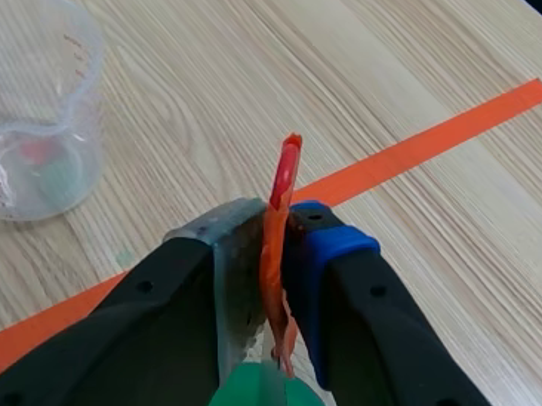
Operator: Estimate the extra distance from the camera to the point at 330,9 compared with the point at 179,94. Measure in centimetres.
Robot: Close to 6.0 centimeters.
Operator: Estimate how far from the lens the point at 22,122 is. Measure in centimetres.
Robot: About 35.3 centimeters from the camera.
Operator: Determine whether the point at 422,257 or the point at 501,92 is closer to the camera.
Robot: The point at 422,257 is in front.
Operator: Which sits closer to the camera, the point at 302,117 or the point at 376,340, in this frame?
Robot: That would be the point at 376,340.
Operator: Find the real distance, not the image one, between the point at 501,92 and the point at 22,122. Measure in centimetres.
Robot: It comes to 31.6 centimeters.
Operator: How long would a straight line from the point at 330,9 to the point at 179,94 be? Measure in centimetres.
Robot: 14.2 centimeters or so.
